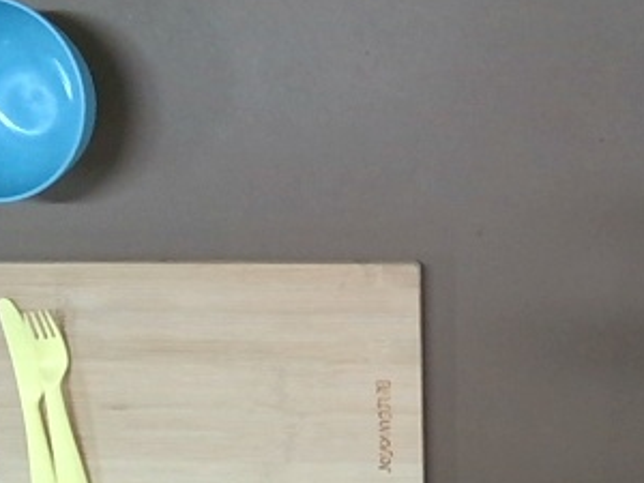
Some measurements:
Please tell me the depth of the surface at (41, 282) as seen from the camera.
64.1cm
Camera-to-surface at (608, 342) range?
57.1cm
Estimate how far from the lens the surface at (612, 445) is.
58.1cm
Estimate the camera's range to the surface at (595, 469).
58.6cm
What is the depth value of the surface at (400, 159)?
58.3cm
Find the depth of the surface at (325, 426).
61.1cm
